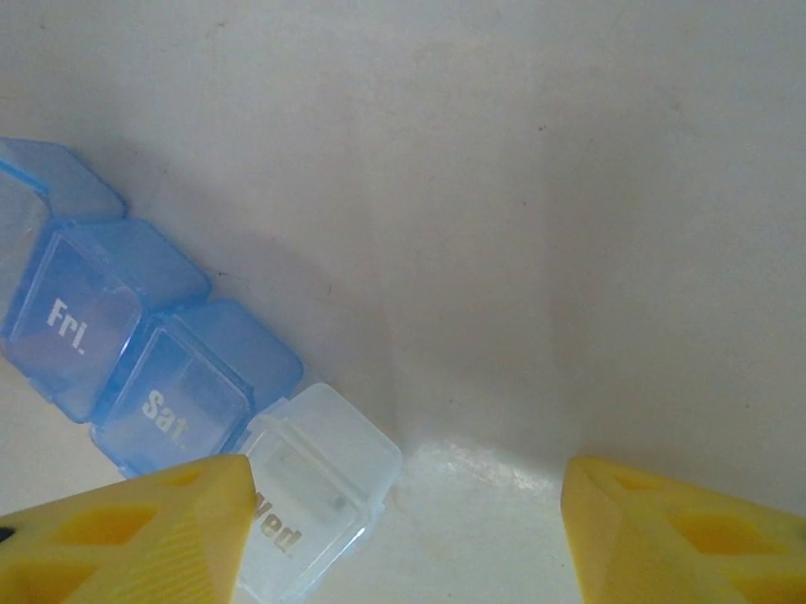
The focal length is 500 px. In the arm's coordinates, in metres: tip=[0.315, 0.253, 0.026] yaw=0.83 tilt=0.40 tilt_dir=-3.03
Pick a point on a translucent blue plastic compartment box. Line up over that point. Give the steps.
Translucent blue plastic compartment box: at (210, 368)
Spot straight below the gripper: (425, 448)
Offset right in the picture ≈ -0.036 m
Offset up in the picture ≈ 0.021 m
Picture right, in the arm's axes = (cos(yaw), sin(yaw)) = (cos(0.83), sin(0.83)) = (0.675, 0.738)
Picture up, in the arm's axes = (-sin(yaw), cos(yaw)) = (-0.738, 0.675)
Move = offset right · picture right + offset up · picture up = -0.036 · (0.675, 0.738) + 0.021 · (-0.738, 0.675) = (-0.040, -0.012) m
Target = tip + move = (0.315, 0.253) + (-0.040, -0.012) = (0.275, 0.241) m
Distance to move = √((-0.040)² + (-0.012)²) = 0.042 m
Lined up before moving (within 0.02 m)? 0.042 ≥ 0.02, so no
